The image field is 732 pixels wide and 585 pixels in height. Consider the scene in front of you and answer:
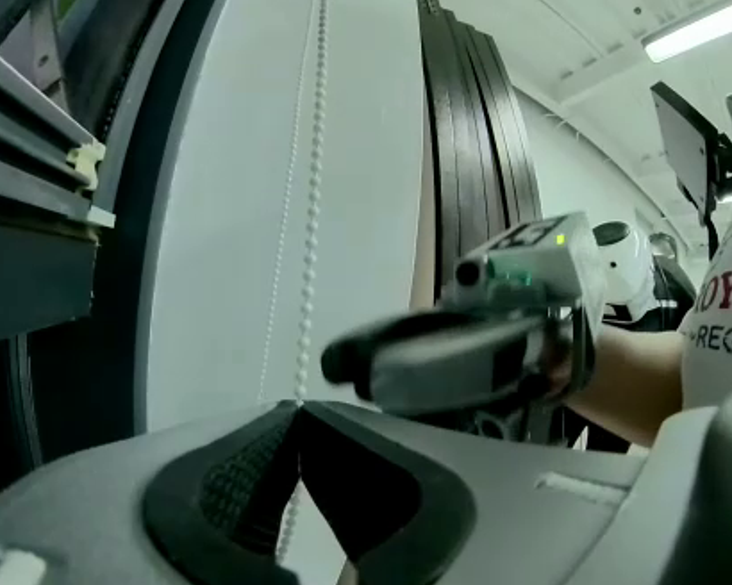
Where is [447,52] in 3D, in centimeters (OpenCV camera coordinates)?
(15.5, -37.9, 35.1)

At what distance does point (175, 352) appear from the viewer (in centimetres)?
19.1

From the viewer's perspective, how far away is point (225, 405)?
0.694 feet

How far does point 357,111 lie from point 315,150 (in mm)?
68

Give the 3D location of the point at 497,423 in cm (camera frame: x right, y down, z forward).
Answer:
(8.4, 8.1, 16.0)

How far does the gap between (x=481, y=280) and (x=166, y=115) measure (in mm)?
270

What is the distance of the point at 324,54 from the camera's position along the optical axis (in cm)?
22.4

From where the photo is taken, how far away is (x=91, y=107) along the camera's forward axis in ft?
0.301

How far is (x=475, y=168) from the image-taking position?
0.506 meters

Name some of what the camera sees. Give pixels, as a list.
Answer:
- bead chain (309,268)

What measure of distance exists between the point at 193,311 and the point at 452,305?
205mm

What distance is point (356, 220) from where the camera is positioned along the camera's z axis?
24.7cm

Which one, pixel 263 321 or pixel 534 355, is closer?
pixel 534 355

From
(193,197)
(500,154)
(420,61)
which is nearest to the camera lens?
(193,197)

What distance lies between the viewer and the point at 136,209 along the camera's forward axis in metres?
0.149

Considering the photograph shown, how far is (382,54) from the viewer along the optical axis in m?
0.251

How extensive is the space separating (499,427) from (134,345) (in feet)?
0.869

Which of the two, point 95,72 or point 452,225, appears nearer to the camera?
point 95,72
